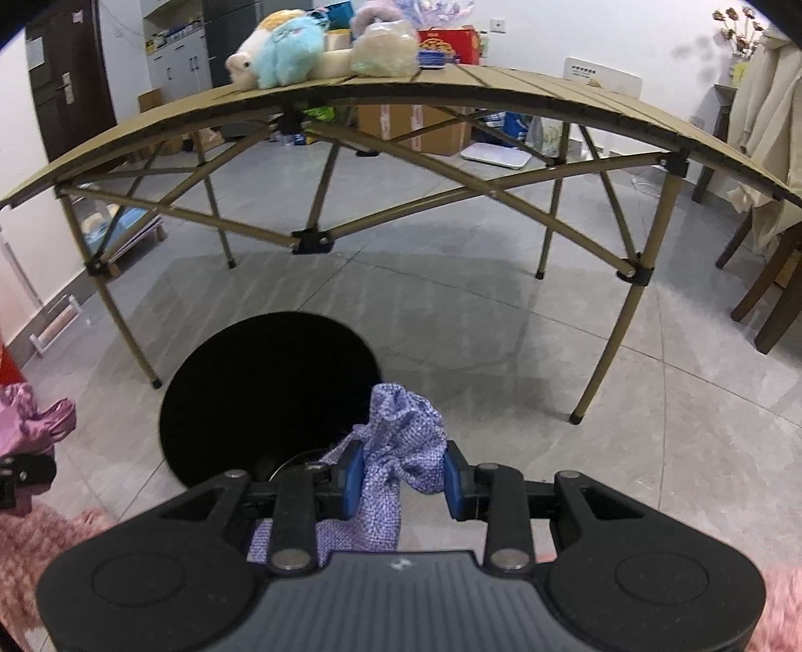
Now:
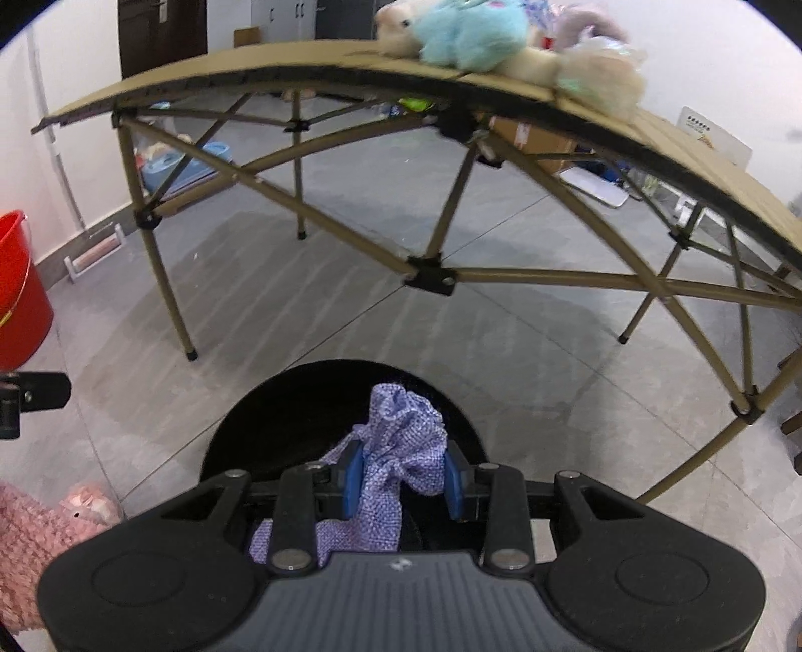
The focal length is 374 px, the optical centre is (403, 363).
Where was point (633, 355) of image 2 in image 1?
[554, 286]
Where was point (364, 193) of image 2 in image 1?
[281, 215]
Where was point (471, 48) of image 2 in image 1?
[286, 68]
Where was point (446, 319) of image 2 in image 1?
[369, 298]
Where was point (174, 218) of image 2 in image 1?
[120, 279]
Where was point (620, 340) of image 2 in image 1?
[537, 276]
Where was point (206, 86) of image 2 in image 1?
[121, 145]
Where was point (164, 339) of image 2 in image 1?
[131, 378]
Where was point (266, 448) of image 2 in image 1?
[216, 408]
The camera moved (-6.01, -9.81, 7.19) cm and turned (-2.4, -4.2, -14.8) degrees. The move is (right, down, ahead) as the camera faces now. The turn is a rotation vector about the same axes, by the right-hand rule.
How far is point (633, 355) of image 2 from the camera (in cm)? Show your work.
Match in image 1: (554, 286)
Lens distortion: too large to triangulate
Depth: about 75.0 cm
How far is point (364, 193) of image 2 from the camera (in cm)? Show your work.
Match in image 1: (281, 215)
Lens distortion: too large to triangulate
Depth: about 106.3 cm
